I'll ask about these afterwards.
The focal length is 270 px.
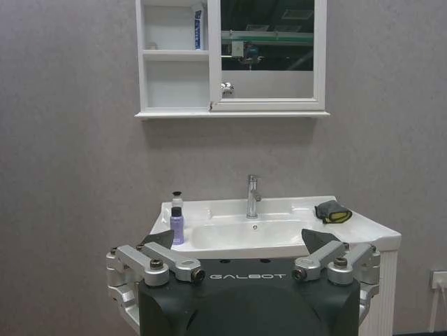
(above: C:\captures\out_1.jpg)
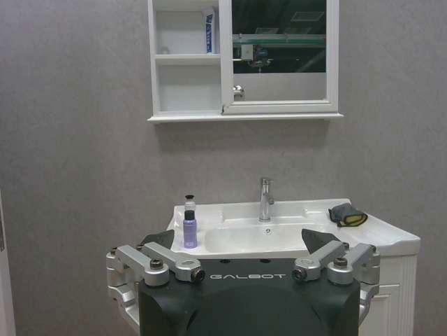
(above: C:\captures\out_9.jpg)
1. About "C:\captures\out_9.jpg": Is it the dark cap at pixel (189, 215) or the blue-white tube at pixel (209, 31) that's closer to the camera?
dark cap
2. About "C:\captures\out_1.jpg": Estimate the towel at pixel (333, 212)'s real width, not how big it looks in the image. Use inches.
5.8
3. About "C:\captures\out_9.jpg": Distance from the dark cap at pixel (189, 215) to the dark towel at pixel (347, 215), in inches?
25.1
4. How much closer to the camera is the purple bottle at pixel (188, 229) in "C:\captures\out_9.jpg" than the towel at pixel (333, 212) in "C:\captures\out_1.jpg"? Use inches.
8.6
